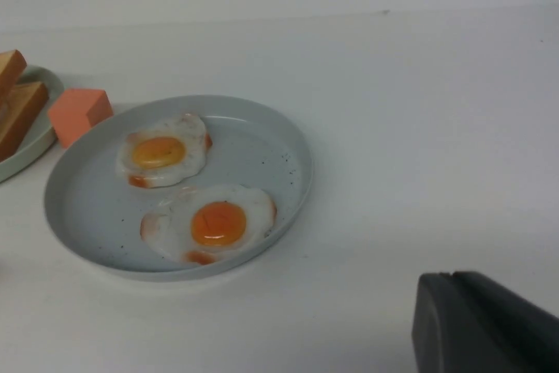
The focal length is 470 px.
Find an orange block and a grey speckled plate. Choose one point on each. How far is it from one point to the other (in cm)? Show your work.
Orange block: at (78, 115), depth ≈ 36.6 cm
Grey speckled plate: at (78, 207), depth ≈ 33.3 cm
Gap in the image plane ≈ 7.1 cm
Depth gap = 36.6 - 33.3 = 3.3 cm
Straight-line distance = √(gap in the image plane² + depth gap²) = √(7.1² + 3.3²) = 7.8 cm
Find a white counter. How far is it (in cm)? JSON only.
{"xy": [440, 129], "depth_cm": 38.3}
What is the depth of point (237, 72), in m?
0.47
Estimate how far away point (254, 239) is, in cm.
30.0
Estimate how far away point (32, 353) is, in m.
0.26
